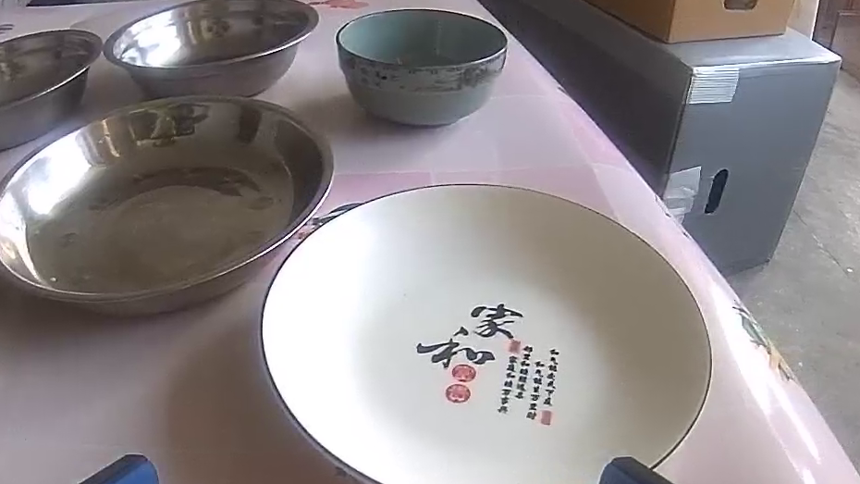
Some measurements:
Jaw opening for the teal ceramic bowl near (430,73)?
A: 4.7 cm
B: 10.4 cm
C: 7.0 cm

B

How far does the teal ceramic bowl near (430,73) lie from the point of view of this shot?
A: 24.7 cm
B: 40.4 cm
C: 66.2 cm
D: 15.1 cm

B

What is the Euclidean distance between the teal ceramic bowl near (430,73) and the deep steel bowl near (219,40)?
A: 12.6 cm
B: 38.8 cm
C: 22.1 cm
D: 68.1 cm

C

